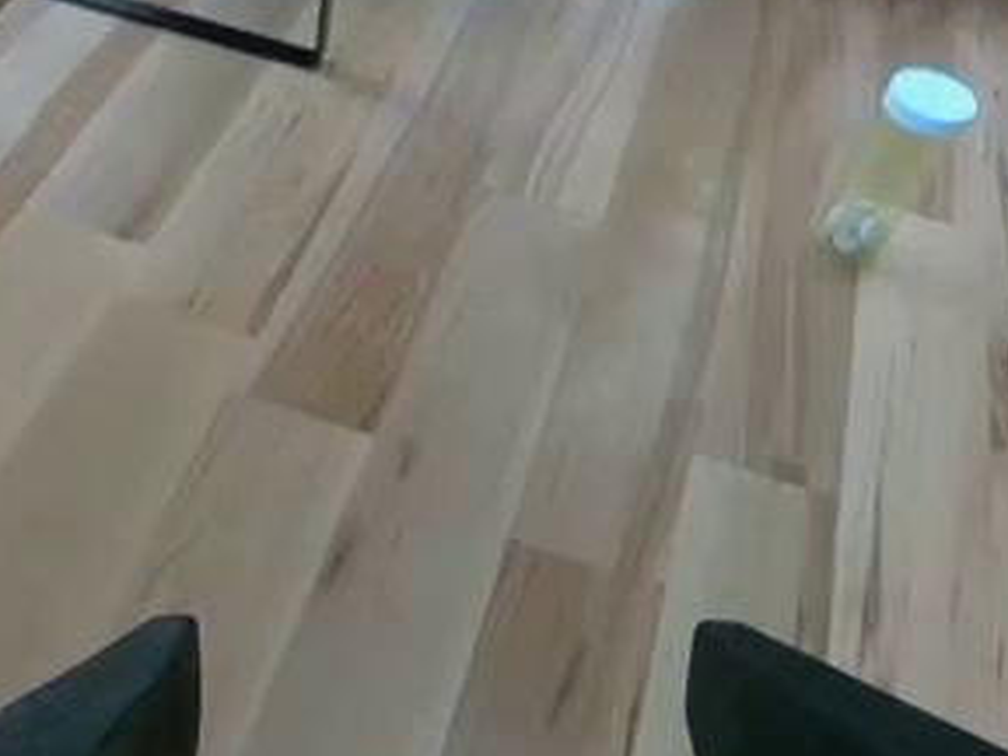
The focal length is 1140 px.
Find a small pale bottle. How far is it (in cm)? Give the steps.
Position in the image: (929, 106)
Edge pixels: (851, 260), (944, 75)
Size in pixels = √((944 - 851)² + (260 - 75)²) = 207 px
Real size ≈ 6.4 cm
Distance from the camera = focal length · real size / size in pixels = 1140 · 6.4 / 207 = 35.2 cm
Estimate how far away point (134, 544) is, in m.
0.291
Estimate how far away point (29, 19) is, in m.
0.421
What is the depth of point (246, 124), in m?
0.397
